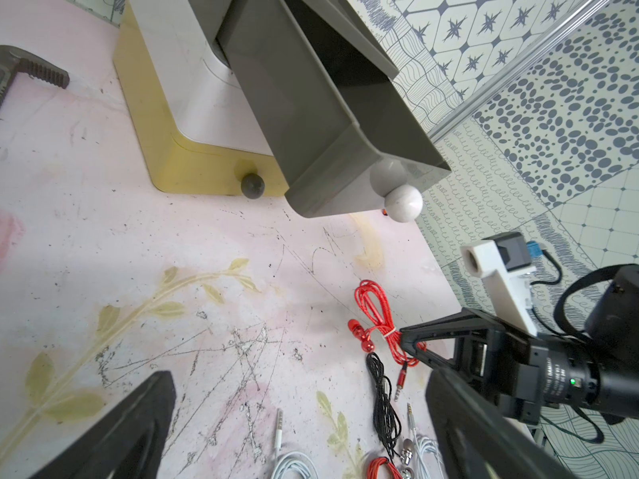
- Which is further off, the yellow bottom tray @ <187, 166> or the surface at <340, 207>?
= yellow bottom tray @ <187, 166>
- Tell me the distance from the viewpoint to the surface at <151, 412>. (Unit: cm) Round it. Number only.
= 8
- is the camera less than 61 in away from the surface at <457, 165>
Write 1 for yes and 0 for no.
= 1
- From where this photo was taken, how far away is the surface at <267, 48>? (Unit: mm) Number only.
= 162
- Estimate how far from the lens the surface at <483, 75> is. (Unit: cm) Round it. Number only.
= 73
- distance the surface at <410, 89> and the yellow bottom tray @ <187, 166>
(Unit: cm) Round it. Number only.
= 62
